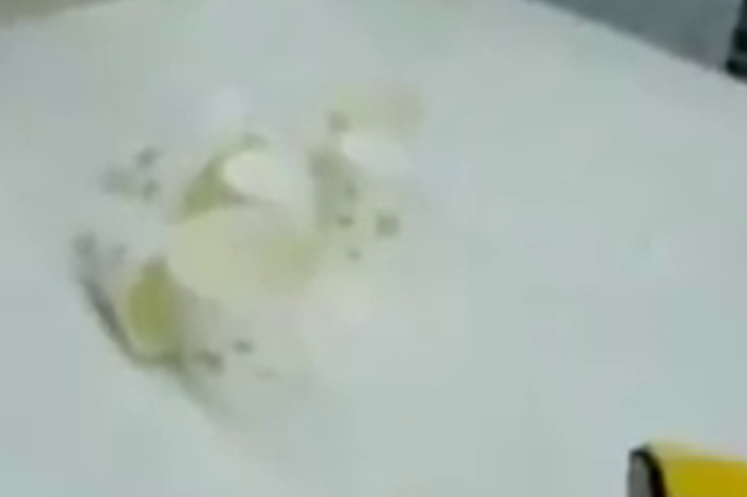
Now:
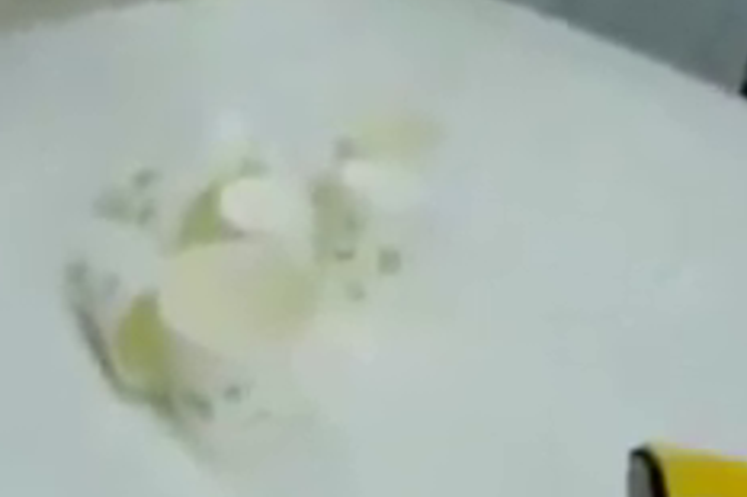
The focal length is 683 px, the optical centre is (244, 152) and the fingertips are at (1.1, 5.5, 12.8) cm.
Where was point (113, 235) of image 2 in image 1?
[119, 209]
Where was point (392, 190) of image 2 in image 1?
[388, 161]
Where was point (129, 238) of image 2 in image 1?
[135, 211]
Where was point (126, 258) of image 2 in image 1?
[133, 229]
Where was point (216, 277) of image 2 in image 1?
[223, 239]
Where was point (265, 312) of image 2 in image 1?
[271, 271]
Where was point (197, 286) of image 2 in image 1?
[205, 248]
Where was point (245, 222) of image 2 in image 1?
[247, 190]
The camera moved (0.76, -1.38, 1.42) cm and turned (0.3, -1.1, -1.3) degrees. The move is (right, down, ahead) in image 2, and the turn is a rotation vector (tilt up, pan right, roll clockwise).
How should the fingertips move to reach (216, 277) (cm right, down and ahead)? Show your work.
Match in image 1: (223, 239)
Lens distortion: small
Corrected for the turn = (223, 239) rotated by (-0.3, 1.1, 1.3) degrees = (234, 242)
Disparity in y = 242 - 277 = -35 px
Pixels from centre = 242 - 152 = 90 px
Depth = (focal length * move down - pixels from centre * move ahead) / disparity = (683 * (-1.38) - 90 * 1.42) / (-35) = (-942.54 - 127.8) / (-35) = -1070.34 / (-35) = 30.6 cm
Right of the camera = (x - centre x) * depth / focal length = (216 - 244) * 30.6 / 683 = -1.3 cm
Down from the camera = (y - centre y) * depth / focal length = (277 - 152) * 30.6 / 683 = 5.6 cm
From the fingertips = (right, down, depth) - fingertips = (-1.3, 5.6, 30.6) - (1.1, 5.5, 12.8) = (-2.4, 0.1, 17.8) cm
Between the fingers? no
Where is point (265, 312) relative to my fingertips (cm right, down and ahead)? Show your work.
Match in image 1: (271, 271)
Lens distortion: too large to triangulate
Estimated depth ~ 28.7 cm
Right of the camera ~ 0.9 cm
Down from the camera ~ 6.9 cm
From the fingertips = (right, down, depth) - fingertips = (0.9, 6.9, 28.7) - (1.1, 5.5, 12.8) = (-0.2, 1.4, 15.9) cm
Between the fingers? no
